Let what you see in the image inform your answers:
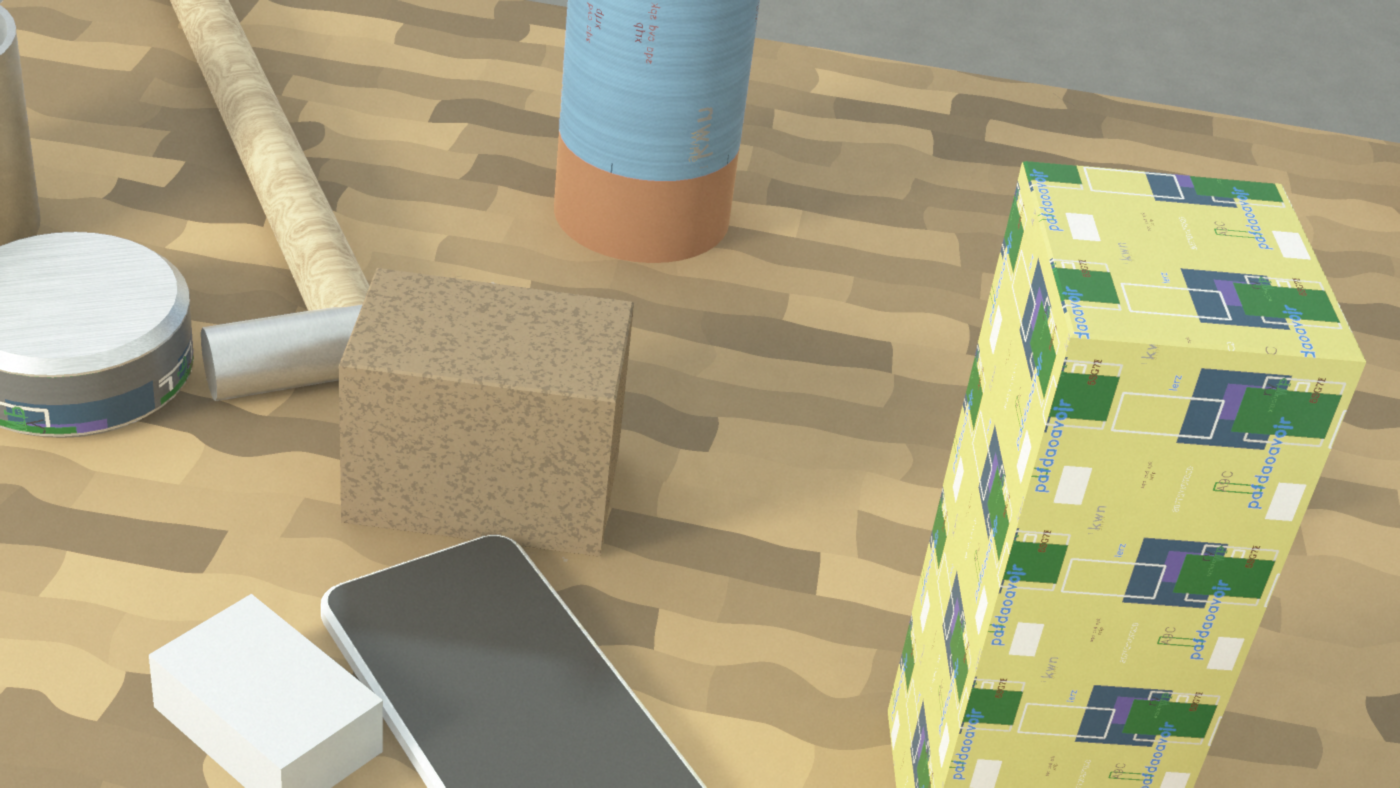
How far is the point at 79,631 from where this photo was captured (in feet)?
1.922

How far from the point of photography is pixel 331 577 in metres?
0.616

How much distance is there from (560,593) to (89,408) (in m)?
0.177

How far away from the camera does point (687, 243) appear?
78.1 cm

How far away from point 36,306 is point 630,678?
25.0 cm

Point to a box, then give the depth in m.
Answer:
(483, 410), 0.602 m

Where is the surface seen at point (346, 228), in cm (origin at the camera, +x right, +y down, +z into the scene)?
(-14.6, -6.8, 77.7)

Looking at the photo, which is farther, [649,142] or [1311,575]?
[649,142]

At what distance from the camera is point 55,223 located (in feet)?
2.485

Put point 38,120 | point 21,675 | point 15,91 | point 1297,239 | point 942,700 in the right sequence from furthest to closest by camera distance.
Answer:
point 38,120, point 15,91, point 21,675, point 942,700, point 1297,239

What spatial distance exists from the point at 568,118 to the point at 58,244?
0.671 ft

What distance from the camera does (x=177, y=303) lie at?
2.190 feet

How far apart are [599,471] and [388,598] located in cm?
7.9

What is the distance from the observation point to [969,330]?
2.515 feet

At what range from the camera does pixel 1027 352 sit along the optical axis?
17.70 inches

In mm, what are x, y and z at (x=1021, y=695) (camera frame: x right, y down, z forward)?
(83, 77, 482)

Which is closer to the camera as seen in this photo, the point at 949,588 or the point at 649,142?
the point at 949,588

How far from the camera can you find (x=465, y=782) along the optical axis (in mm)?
545
